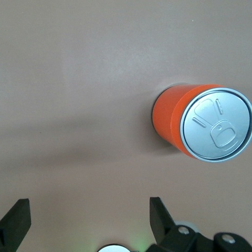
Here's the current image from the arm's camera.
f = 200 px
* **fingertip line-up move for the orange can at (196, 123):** 0.212 m right and 0.034 m up
